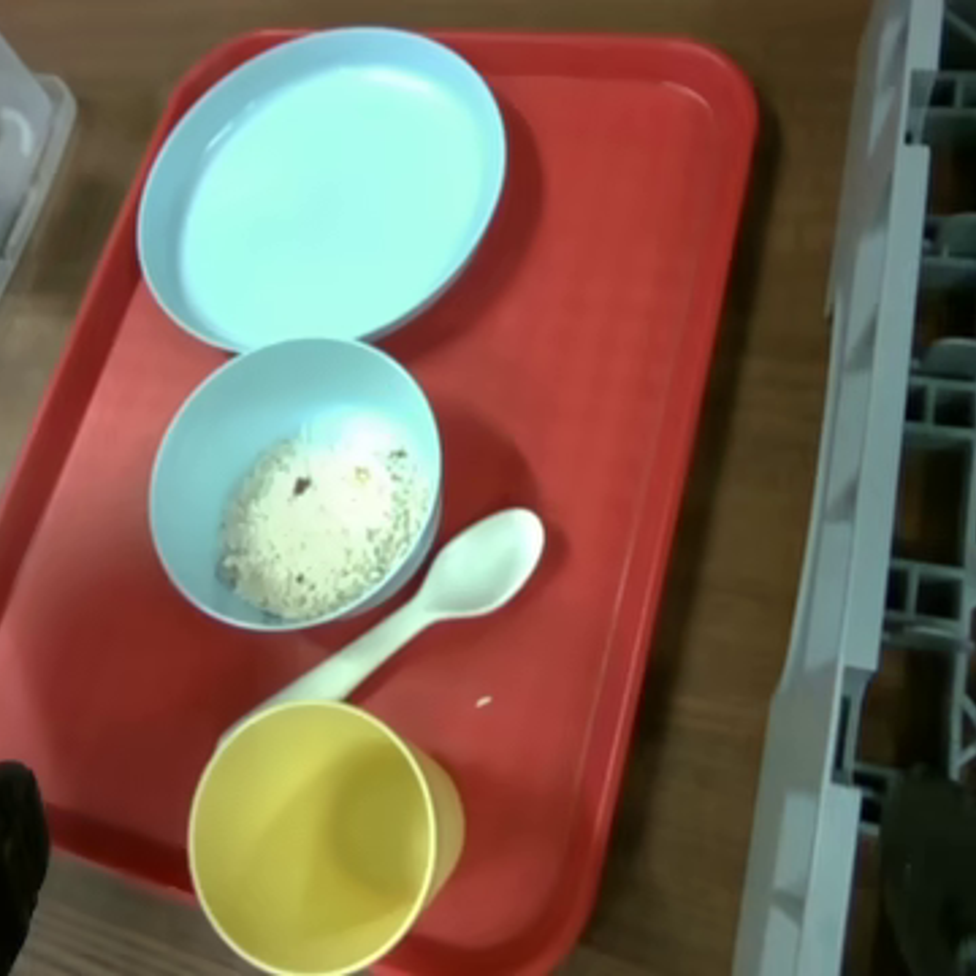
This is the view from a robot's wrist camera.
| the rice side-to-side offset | 57 mm to the left |
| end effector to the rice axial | 256 mm |
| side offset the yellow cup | 52 mm to the left |
